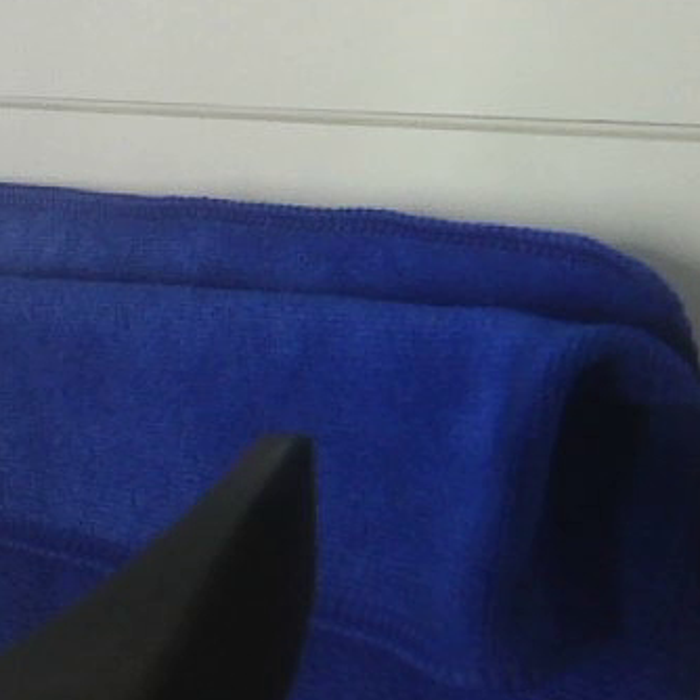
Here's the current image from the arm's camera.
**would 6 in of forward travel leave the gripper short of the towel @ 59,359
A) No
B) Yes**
A)

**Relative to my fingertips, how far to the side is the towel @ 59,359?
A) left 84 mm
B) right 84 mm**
A)

